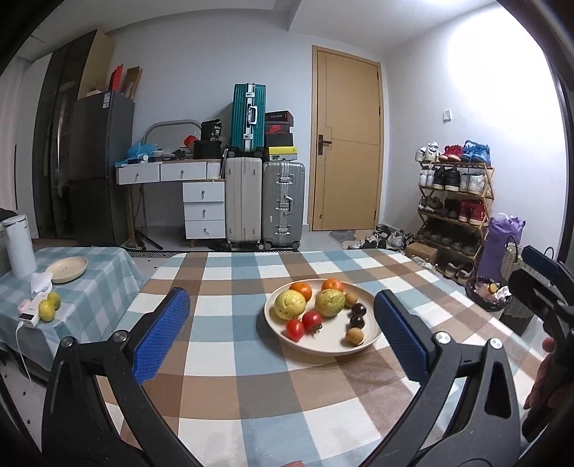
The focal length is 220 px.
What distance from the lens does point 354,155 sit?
93.95 inches

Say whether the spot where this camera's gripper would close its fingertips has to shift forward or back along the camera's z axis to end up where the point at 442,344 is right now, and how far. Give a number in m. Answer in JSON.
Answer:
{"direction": "back", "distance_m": 0.075}

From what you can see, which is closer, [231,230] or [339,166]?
[231,230]

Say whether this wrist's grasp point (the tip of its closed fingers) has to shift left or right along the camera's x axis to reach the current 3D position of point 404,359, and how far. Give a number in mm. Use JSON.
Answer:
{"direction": "right", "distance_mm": 51}

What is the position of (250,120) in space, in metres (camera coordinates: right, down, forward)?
(-0.246, -0.853, 1.648)

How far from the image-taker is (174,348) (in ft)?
0.816

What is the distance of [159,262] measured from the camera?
58.92 inches

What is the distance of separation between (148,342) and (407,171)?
8.577ft

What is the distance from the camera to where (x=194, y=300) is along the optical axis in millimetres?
371

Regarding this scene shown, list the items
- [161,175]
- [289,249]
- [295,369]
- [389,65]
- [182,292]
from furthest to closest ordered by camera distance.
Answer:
[389,65] → [289,249] → [161,175] → [295,369] → [182,292]

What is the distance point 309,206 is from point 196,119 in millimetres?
1529

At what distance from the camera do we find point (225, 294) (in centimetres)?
40.2

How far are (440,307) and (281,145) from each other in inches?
69.52

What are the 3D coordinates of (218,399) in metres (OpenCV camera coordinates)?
(-0.069, 0.192, 0.180)

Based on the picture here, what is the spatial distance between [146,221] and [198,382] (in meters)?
2.260

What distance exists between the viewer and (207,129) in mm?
1608

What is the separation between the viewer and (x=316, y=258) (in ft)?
1.963

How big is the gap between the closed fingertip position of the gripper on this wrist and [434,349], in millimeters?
94

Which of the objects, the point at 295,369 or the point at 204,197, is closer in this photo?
the point at 295,369

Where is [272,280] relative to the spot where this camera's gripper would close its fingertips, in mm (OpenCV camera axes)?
(-18, 85, 341)

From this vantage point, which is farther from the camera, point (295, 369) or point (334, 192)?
point (334, 192)

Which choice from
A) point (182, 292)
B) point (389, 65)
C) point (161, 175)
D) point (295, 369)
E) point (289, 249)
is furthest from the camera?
point (389, 65)

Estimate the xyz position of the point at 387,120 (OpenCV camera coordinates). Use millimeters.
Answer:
(1355, -1329, 2341)

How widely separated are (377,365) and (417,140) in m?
2.409

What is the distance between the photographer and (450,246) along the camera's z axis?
4.323ft

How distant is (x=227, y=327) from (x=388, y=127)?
2.864 meters

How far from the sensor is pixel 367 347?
0.875ft
